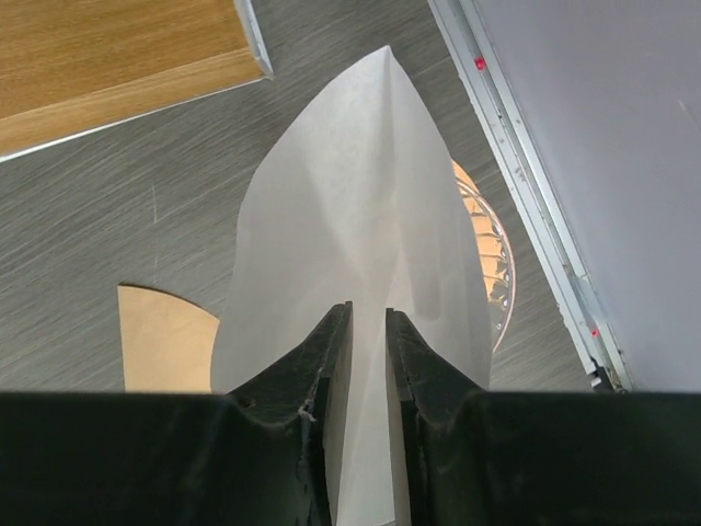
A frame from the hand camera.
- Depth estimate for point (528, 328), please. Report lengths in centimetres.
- 38.9 cm
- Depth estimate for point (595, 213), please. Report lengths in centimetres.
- 36.1 cm
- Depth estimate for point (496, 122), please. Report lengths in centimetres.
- 35.9 cm
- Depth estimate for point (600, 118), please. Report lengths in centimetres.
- 29.4 cm
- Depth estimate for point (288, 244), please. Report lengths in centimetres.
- 18.0 cm
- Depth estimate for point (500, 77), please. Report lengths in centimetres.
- 36.5 cm
